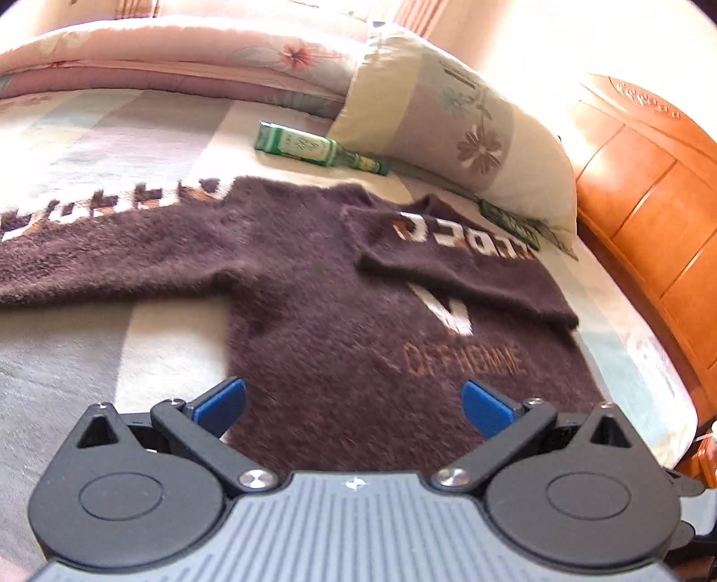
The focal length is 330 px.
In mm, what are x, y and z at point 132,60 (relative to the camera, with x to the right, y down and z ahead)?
(-591, -635, 555)

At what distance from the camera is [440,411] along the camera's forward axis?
0.907 ft

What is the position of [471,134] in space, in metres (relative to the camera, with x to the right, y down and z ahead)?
(0.252, -0.355, 0.620)

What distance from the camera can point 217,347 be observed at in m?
0.247

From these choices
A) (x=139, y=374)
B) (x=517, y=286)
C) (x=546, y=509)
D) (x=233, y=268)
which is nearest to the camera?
(x=546, y=509)

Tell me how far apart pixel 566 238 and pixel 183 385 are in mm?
915

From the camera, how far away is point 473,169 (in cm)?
65.7

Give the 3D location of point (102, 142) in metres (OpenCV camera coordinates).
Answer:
(-0.445, -0.276, 0.409)

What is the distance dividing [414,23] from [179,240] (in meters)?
2.583

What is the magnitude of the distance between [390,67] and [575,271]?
653 millimetres

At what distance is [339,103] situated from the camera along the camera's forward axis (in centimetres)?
77.3

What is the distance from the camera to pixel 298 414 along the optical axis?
0.768 ft

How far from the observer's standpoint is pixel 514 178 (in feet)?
2.214

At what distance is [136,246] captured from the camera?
0.909ft

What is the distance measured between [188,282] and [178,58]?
2.477 feet

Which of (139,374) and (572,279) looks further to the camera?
(572,279)

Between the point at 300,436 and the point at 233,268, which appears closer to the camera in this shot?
the point at 300,436

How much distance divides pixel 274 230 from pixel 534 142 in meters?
0.690

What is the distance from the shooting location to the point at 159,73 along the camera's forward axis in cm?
60.6

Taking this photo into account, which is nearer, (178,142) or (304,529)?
(304,529)

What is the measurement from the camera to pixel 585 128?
100.0cm

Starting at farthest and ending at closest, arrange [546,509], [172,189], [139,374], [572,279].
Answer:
1. [572,279]
2. [172,189]
3. [139,374]
4. [546,509]

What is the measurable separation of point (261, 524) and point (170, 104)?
33.62 inches
